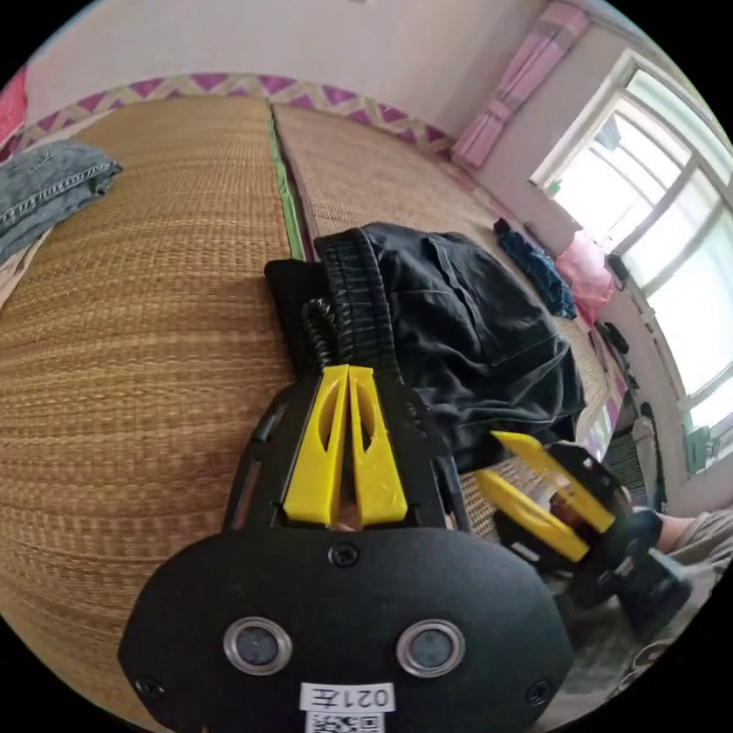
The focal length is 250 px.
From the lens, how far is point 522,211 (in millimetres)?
1893

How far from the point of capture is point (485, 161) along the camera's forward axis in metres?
2.037

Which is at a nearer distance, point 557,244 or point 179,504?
point 179,504

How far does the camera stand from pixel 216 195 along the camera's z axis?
1.208 ft

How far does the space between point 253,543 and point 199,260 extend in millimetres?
380

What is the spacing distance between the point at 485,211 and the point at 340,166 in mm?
1104

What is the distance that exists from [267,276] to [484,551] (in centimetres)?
36.7

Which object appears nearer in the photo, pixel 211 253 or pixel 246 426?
pixel 246 426

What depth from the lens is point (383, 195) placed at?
713 millimetres

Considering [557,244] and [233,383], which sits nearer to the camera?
[233,383]

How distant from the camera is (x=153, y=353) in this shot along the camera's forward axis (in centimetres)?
20.9

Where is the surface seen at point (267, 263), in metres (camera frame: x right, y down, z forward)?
(-0.142, -0.150, 0.319)

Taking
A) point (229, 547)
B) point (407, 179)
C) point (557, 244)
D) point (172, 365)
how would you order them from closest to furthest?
point (229, 547) → point (172, 365) → point (407, 179) → point (557, 244)

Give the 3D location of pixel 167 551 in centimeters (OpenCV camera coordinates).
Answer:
(-17.4, 16.5, 13.3)

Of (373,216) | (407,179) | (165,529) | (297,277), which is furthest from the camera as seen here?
(407,179)

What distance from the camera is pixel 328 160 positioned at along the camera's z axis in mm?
727

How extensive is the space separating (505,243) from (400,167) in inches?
27.95

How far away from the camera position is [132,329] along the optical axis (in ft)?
0.675

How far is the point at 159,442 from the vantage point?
17.8cm

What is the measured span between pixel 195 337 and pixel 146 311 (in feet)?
0.269

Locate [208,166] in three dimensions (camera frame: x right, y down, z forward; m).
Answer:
(-0.395, -0.514, 0.417)

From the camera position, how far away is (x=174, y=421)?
194 millimetres

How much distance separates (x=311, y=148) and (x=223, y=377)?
102.7 centimetres
